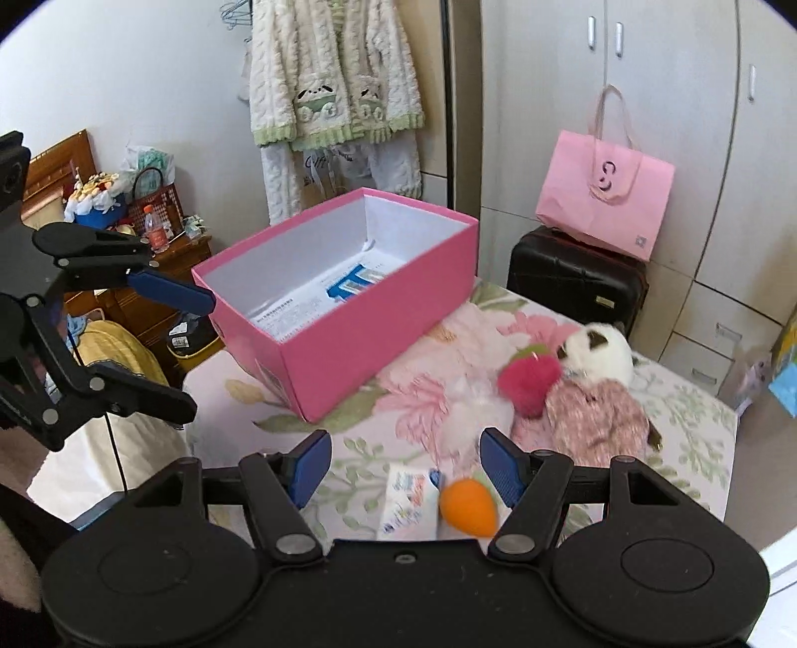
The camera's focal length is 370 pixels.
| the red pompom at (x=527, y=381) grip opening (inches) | 2 |
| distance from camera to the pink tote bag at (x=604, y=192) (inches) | 29 |
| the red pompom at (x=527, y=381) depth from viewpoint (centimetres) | 32 |
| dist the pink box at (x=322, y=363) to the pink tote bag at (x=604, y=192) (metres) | 0.79 |
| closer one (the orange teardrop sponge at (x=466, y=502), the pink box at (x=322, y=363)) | orange teardrop sponge |
